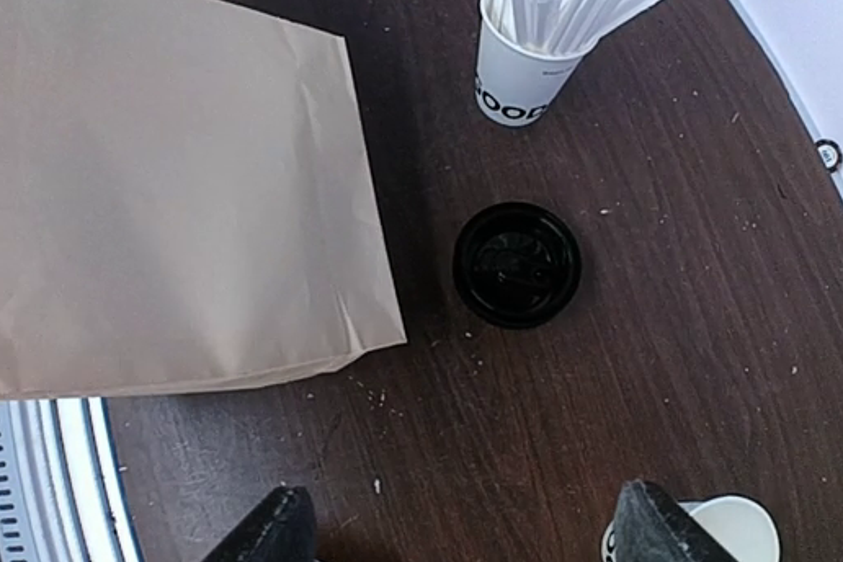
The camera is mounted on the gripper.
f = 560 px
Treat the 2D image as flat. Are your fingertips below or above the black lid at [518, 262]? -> below
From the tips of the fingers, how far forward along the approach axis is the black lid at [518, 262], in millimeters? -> 288
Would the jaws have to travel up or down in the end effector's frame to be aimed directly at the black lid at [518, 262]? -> down
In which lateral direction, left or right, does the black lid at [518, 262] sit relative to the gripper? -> right
